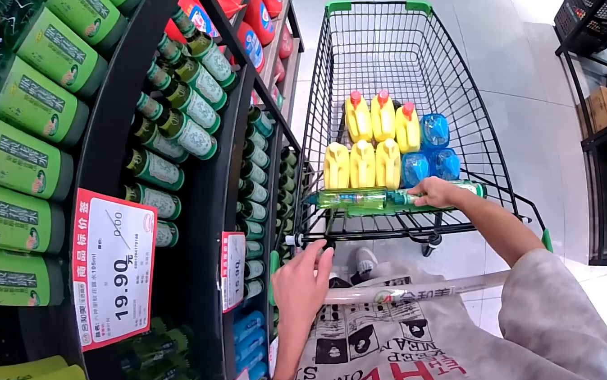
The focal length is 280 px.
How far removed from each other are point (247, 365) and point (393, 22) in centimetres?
113.3

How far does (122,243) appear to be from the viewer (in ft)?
0.736

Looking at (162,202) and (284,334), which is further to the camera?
(162,202)

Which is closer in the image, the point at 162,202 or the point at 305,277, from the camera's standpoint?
the point at 305,277

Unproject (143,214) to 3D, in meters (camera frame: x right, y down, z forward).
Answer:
(-0.167, 0.027, 0.253)

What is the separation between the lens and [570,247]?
3.620ft

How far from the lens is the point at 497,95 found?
4.234ft

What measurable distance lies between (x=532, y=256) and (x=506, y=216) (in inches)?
3.99

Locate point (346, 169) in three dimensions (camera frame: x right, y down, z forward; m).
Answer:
(0.125, -0.059, 0.791)

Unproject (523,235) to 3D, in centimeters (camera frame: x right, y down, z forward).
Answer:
(30.1, 7.0, 29.1)

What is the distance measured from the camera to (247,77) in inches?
20.22

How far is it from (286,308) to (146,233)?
226 mm

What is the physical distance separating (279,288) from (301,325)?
0.065m

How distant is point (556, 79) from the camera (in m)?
1.288

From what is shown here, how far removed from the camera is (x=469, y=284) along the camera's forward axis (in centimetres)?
37.1

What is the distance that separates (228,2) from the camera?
602mm

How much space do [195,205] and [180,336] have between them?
0.245m

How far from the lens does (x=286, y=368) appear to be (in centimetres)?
34.6

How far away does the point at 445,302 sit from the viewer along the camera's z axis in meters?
0.378

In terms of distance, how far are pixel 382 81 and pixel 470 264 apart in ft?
3.288
